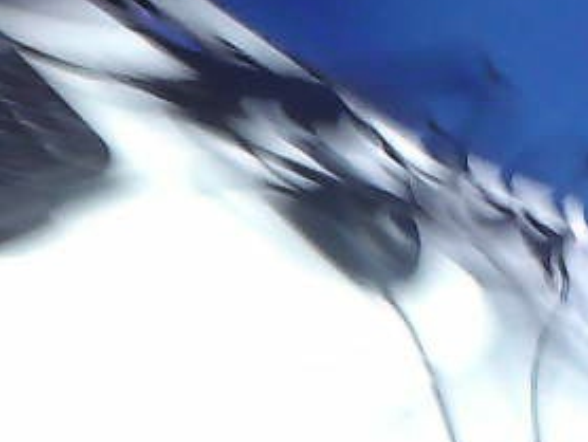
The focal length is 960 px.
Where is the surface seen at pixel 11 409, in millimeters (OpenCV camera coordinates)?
(-120, 81, 413)

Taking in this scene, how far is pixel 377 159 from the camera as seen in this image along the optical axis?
682mm

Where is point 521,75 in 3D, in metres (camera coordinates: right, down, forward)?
(0.175, -0.112, 0.737)

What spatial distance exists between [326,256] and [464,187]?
181 mm

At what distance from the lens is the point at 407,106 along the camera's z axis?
81.0 centimetres

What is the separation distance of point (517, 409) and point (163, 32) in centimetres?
36.1

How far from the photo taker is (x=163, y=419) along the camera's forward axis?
1.417 feet

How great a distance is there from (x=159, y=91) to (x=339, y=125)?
0.130m

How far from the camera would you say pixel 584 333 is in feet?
2.085

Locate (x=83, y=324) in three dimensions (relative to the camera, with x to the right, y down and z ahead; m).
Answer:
(-0.101, 0.050, 0.461)

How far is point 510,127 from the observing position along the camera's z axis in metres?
0.757

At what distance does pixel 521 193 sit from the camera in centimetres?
70.9

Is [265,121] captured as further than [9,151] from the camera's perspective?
Yes

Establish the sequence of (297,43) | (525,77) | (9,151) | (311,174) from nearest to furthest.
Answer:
(9,151), (311,174), (525,77), (297,43)

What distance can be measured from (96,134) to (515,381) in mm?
288

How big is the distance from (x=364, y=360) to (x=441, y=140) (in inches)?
11.45

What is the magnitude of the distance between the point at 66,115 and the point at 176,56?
13.6 centimetres

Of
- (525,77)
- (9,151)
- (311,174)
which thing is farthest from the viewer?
(525,77)

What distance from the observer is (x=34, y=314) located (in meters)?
0.456

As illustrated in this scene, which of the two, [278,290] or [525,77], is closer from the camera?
[278,290]

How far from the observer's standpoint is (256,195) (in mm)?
578

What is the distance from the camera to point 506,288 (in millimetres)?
629
